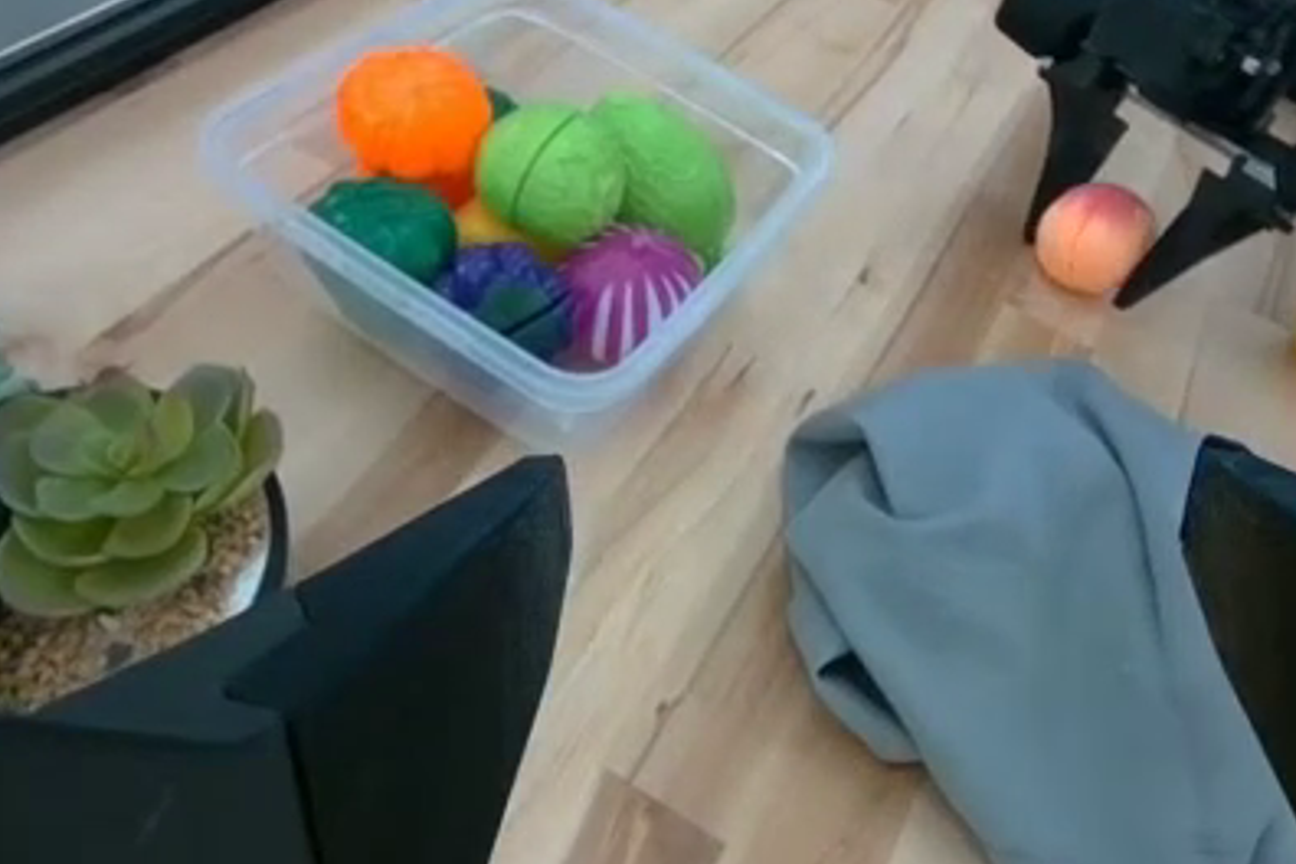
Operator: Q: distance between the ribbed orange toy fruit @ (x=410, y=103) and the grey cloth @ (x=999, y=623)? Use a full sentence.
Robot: Taking depth into account, the ribbed orange toy fruit @ (x=410, y=103) and the grey cloth @ (x=999, y=623) are 25.8 cm apart.
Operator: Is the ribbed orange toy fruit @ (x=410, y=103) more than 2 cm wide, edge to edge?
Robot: yes
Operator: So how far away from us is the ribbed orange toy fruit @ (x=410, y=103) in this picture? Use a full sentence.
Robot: The camera is separated from the ribbed orange toy fruit @ (x=410, y=103) by 36.3 cm.
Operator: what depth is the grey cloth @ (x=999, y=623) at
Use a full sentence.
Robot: Seen from the camera, the grey cloth @ (x=999, y=623) lies at a depth of 32.0 cm.
